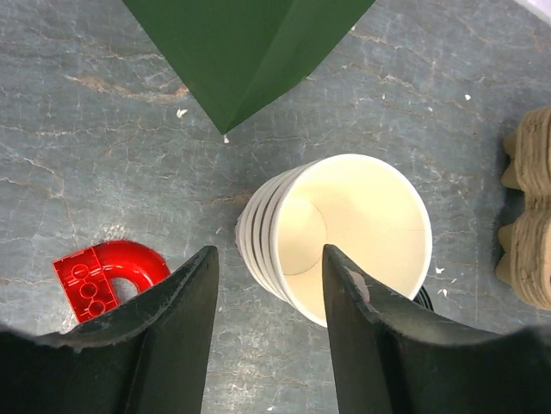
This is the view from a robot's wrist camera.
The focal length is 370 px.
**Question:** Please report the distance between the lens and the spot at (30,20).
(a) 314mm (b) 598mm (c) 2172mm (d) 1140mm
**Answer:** (a)

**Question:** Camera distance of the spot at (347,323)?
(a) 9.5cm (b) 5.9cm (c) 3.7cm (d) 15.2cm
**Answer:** (a)

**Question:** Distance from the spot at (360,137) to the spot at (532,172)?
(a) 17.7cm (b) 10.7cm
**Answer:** (a)

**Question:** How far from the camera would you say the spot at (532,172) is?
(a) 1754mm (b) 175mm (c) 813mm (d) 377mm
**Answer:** (d)

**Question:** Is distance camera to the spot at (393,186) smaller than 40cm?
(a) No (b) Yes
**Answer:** (b)

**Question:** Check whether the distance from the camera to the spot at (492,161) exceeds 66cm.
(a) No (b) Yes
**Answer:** (a)

